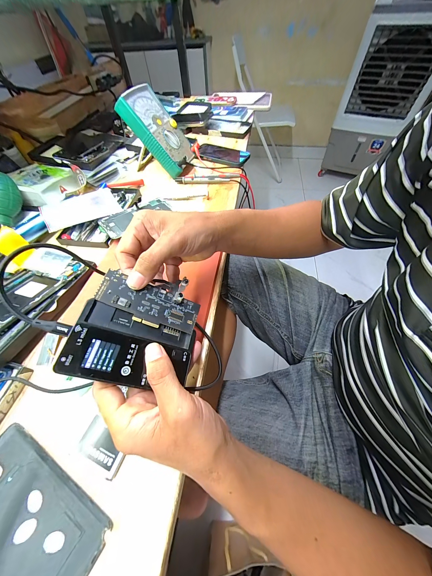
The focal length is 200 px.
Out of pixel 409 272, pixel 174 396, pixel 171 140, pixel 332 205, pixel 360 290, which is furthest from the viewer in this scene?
pixel 360 290

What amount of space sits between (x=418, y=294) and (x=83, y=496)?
0.357m

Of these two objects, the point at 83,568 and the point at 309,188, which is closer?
the point at 83,568

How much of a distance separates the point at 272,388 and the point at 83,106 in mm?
1033

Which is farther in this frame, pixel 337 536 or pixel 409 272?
pixel 409 272

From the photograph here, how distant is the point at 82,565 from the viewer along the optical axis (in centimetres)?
15.7

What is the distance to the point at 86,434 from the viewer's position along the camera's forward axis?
20.4 cm

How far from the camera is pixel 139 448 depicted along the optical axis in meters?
0.148

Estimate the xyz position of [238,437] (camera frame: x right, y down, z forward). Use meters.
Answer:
(0.040, 0.259, 0.350)

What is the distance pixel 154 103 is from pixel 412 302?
608 millimetres

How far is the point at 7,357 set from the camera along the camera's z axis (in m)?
0.240

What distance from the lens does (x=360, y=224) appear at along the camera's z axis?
0.282 m

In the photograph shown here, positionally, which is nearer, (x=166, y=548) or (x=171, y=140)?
(x=166, y=548)

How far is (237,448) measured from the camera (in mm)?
173

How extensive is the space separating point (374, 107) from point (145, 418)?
218.3 centimetres

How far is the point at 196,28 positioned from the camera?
1.511 metres

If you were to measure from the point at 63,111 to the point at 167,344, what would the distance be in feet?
2.905

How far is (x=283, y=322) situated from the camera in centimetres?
40.8

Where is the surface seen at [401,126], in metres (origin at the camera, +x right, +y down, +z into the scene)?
(1.279, -1.108, 1.391)

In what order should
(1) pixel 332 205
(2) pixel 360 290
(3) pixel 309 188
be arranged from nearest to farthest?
(1) pixel 332 205 < (2) pixel 360 290 < (3) pixel 309 188

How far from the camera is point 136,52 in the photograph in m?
1.701

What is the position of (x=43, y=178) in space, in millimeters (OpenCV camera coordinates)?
(-372, -236, 437)

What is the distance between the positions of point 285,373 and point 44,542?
1.241 ft
